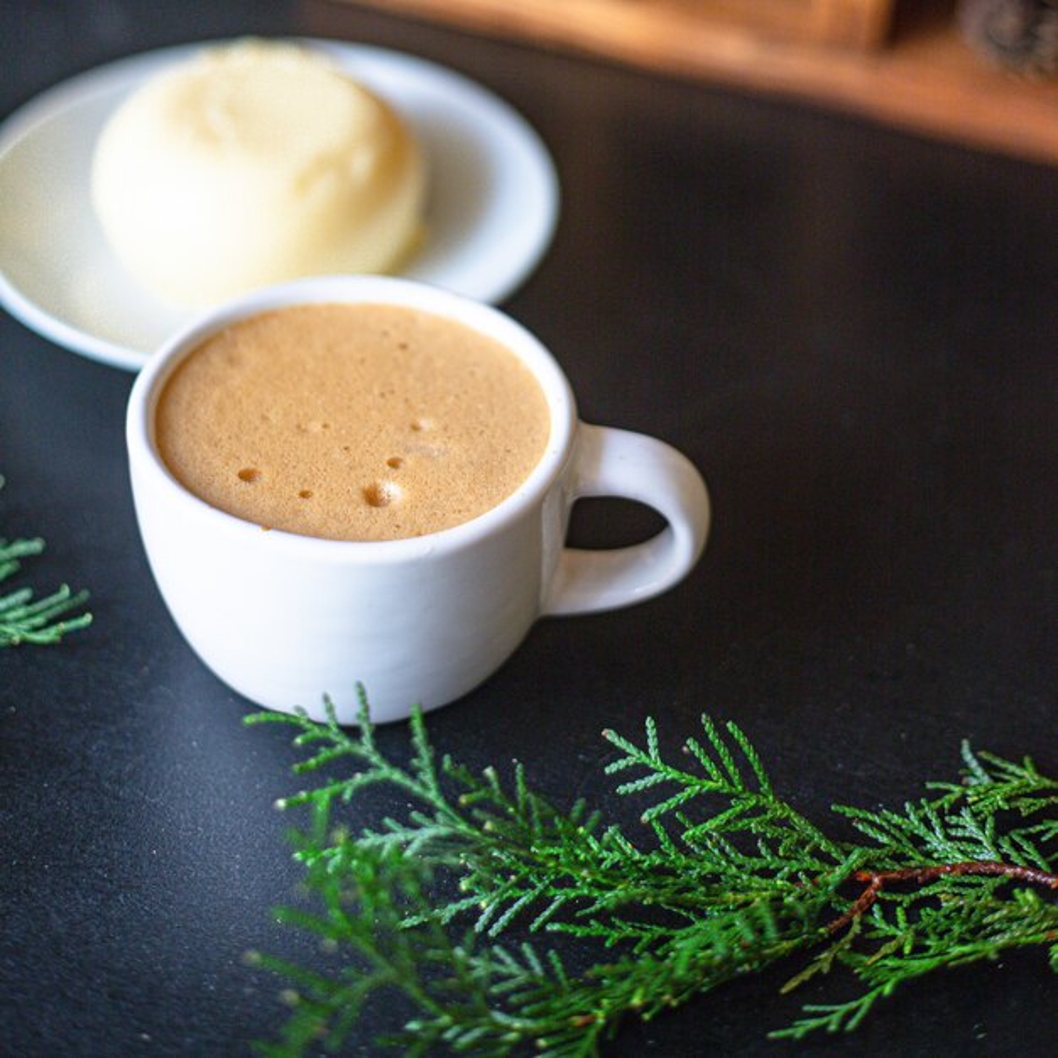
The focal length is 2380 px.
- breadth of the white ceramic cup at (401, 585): 7.9 centimetres
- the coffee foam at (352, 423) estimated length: 7.5 centimetres
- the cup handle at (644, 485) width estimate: 2.8 centimetres
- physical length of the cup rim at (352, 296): 8.5 centimetres
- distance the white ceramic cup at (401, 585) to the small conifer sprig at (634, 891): 6.9 centimetres
